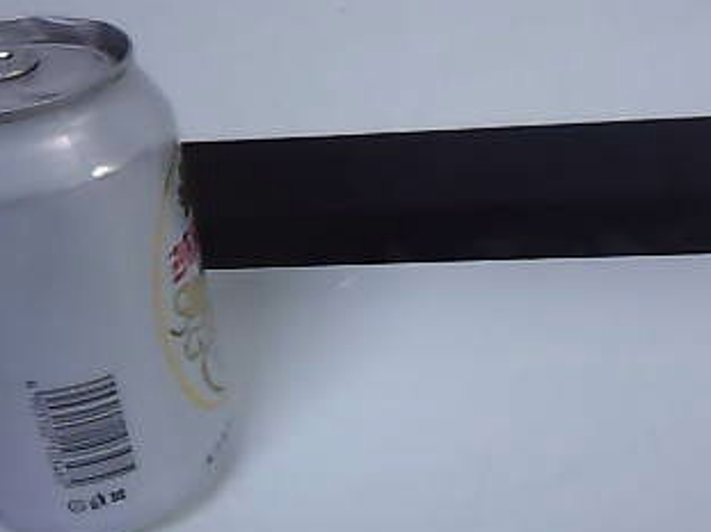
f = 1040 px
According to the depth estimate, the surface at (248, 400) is 293 mm from the camera.
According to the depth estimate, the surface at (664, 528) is 242 mm from the camera.
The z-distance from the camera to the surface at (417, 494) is 257 mm.
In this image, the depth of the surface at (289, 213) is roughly 368 mm.
